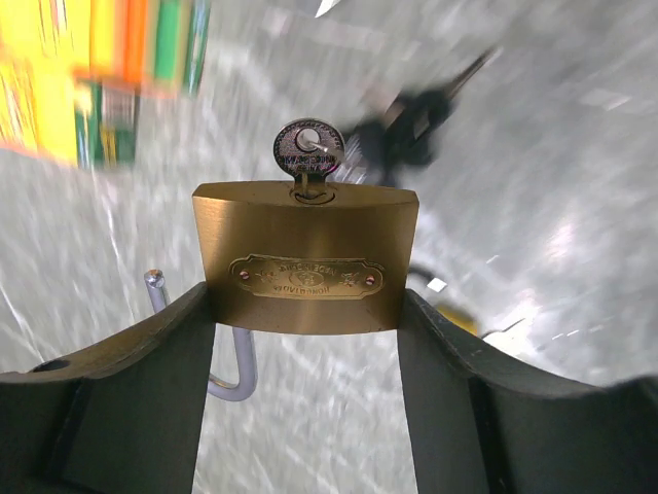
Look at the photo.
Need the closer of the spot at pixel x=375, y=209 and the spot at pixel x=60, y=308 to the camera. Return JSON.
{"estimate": "spot at pixel x=375, y=209"}
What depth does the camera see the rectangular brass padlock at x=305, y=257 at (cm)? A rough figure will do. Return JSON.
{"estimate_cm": 12}
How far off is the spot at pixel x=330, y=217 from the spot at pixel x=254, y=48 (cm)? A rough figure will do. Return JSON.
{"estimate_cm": 26}
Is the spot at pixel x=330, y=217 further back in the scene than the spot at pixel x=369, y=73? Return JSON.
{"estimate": false}
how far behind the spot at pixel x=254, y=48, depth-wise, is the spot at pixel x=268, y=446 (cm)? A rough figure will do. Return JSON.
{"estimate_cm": 9}
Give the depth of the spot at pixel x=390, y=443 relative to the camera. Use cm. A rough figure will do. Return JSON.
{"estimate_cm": 36}
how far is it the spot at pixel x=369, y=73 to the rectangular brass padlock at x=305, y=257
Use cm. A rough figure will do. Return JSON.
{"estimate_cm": 22}
